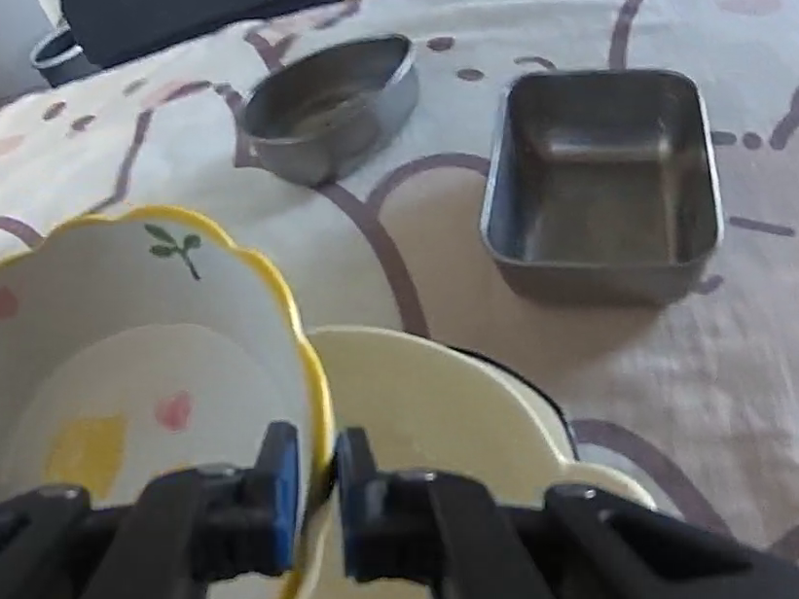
Is the small steel bowl at pixel x=313, y=102 narrow enough for a parallel gripper with a 5 cm stroke?

No

From the camera's view, to reach the square steel dish at pixel x=599, y=198, which way must the small steel bowl at pixel x=313, y=102 travel horizontally?

Right

To get the square steel dish at pixel x=599, y=198 to the small steel bowl at pixel x=313, y=102, which way does it have to go in the frame: down or up?

Up

